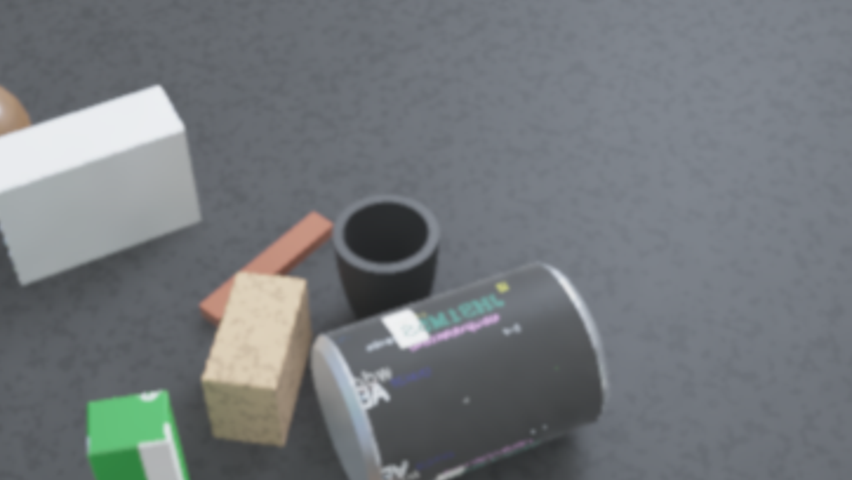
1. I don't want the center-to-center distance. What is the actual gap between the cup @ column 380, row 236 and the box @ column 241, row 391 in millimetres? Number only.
17
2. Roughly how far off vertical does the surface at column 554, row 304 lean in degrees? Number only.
82
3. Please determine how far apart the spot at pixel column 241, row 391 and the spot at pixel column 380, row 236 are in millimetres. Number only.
113
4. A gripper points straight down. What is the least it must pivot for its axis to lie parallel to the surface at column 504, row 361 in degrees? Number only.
57
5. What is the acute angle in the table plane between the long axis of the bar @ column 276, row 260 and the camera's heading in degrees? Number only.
40
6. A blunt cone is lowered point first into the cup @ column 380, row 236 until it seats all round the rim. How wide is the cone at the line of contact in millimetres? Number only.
40
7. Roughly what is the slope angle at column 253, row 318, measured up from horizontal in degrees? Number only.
0
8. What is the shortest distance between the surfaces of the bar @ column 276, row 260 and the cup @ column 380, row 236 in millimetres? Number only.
36
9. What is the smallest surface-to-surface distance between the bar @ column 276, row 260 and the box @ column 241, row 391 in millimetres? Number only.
11
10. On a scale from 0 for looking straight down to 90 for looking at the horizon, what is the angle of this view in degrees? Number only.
43
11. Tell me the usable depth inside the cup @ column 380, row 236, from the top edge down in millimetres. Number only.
49
